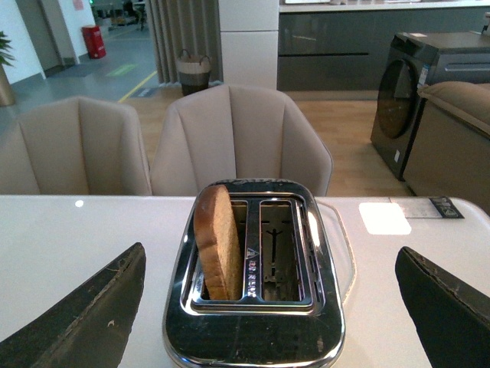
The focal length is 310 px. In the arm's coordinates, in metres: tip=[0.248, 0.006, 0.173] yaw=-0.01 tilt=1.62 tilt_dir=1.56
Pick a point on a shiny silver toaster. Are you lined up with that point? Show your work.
Shiny silver toaster: pixel (255, 306)
Spot straight below the gripper: below the picture
Gap right in the picture ≈ -0.005 m
Gap up in the picture ≈ 0.099 m
Picture right, in the arm's axes = (cos(yaw), sin(yaw)) = (cos(-0.01), sin(-0.01)) = (1.000, -0.010)
Picture up, in the arm's axes = (-sin(yaw), cos(yaw)) = (0.010, 1.000)
Move = gap right × picture right + gap up × picture up = -0.005 × (1.000, -0.010) + 0.099 × (0.010, 1.000) = (-0.004, 0.099) m
Target = tip + move = (0.248, 0.006) + (-0.004, 0.099) = (0.244, 0.105) m
Distance to move = √((-0.004)² + 0.099²) = 0.099 m
Lined up (within 0.02 m)? 0.099 ≥ 0.02, so no
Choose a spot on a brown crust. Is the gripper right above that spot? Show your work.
Brown crust: pixel (214, 244)
Spot straight below the gripper: below the picture
Gap right in the picture ≈ -0.039 m
Gap up in the picture ≈ 0.138 m
Picture right, in the arm's axes = (cos(yaw), sin(yaw)) = (cos(-0.01), sin(-0.01)) = (1.000, -0.010)
Picture up, in the arm's axes = (-sin(yaw), cos(yaw)) = (0.010, 1.000)
Move = gap right × picture right + gap up × picture up = -0.039 × (1.000, -0.010) + 0.138 × (0.010, 1.000) = (-0.038, 0.138) m
Target = tip + move = (0.248, 0.006) + (-0.038, 0.138) = (0.210, 0.144) m
Distance to move = √((-0.038)² + 0.138²) = 0.143 m
Lined up (within 0.02 m)? 0.143 ≥ 0.02, so no
